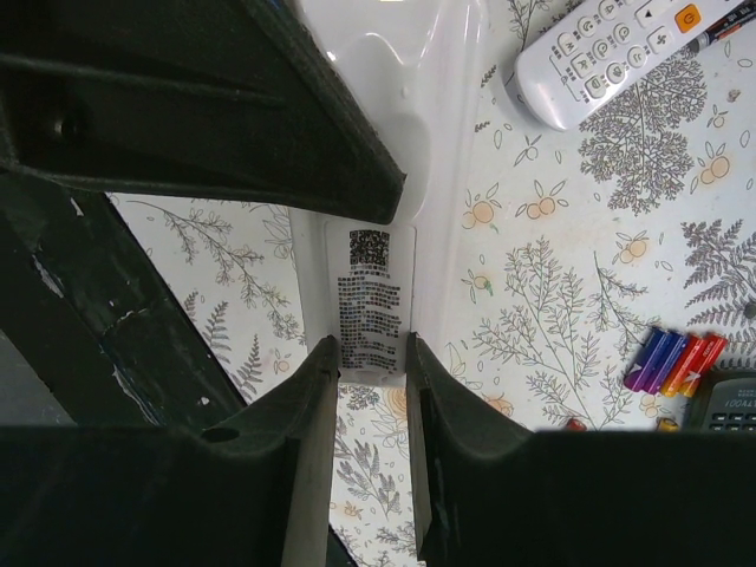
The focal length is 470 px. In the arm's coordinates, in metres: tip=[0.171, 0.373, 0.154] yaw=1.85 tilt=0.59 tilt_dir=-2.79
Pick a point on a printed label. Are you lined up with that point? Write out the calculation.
Printed label: at (372, 301)
Spot straight below the gripper: (374, 348)
Error right in the picture ≈ 0.001 m
Error up in the picture ≈ 0.018 m
Picture right, in the arm's axes = (cos(yaw), sin(yaw)) = (cos(1.85), sin(1.85)) = (-0.276, 0.961)
Picture up, in the arm's axes = (-sin(yaw), cos(yaw)) = (-0.961, -0.276)
Move = error right × picture right + error up × picture up = 0.001 × (-0.276, 0.961) + 0.018 × (-0.961, -0.276) = (-0.018, -0.004) m
New position = tip + move = (0.171, 0.373) + (-0.018, -0.004) = (0.153, 0.369) m
Distance to move = √((-0.018)² + (-0.004)²) = 0.018 m
Lined up (within 0.02 m)? 0.018 < 0.02, so yes
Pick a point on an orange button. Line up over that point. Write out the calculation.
Orange button: at (688, 18)
Spot straight below the gripper: (374, 348)
Error right in the picture ≈ 0.140 m
Error up in the picture ≈ 0.121 m
Picture right, in the arm's axes = (cos(yaw), sin(yaw)) = (cos(1.85), sin(1.85)) = (-0.276, 0.961)
Picture up, in the arm's axes = (-sin(yaw), cos(yaw)) = (-0.961, -0.276)
Move = error right × picture right + error up × picture up = 0.140 × (-0.276, 0.961) + 0.121 × (-0.961, -0.276) = (-0.155, 0.101) m
New position = tip + move = (0.171, 0.373) + (-0.155, 0.101) = (0.016, 0.474) m
Distance to move = √((-0.155)² + 0.101²) = 0.185 m
Lined up to begin with (within 0.02 m)? 0.185 ≥ 0.02, so no
